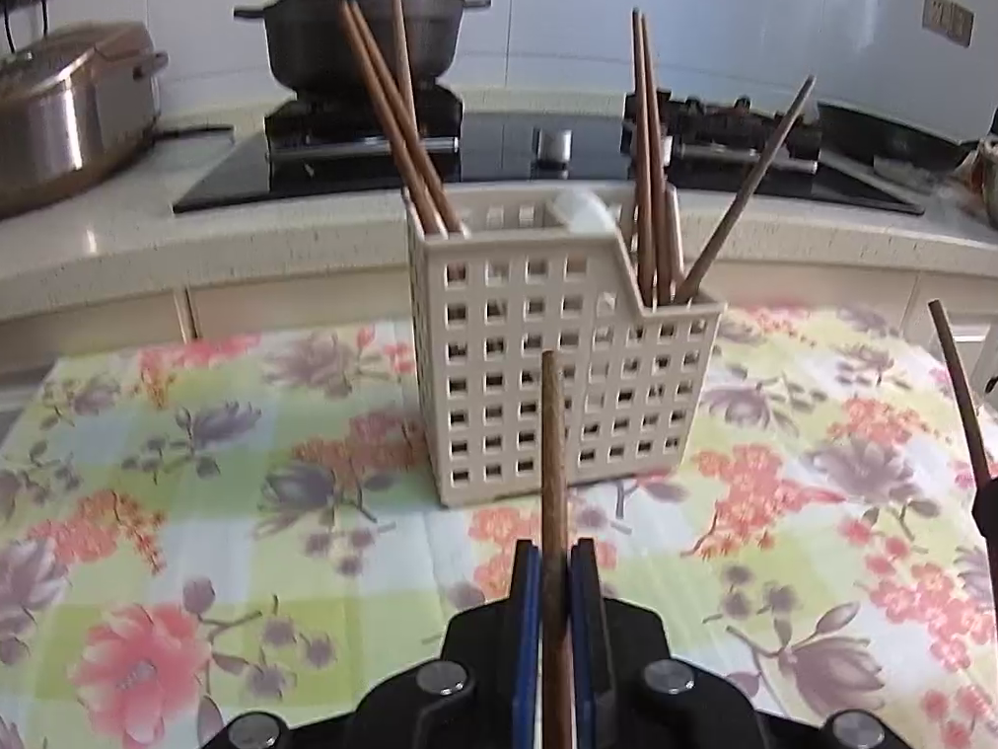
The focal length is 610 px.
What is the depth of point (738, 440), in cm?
38.2
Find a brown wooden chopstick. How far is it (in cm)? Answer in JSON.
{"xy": [418, 195], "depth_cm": 26.0}
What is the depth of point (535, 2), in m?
0.827
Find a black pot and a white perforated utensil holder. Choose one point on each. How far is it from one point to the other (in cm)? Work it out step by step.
Black pot: at (309, 52), depth ~ 51.2 cm
White perforated utensil holder: at (506, 293), depth ~ 24.9 cm
Gap across the image ~ 39.6 cm
Depth gap = 51.2 - 24.9 = 26.3 cm
Straight-line distance = sqrt(gap across the image**2 + depth gap**2) = sqrt(39.6**2 + 26.3**2) = 47.5 cm
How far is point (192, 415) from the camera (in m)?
0.360
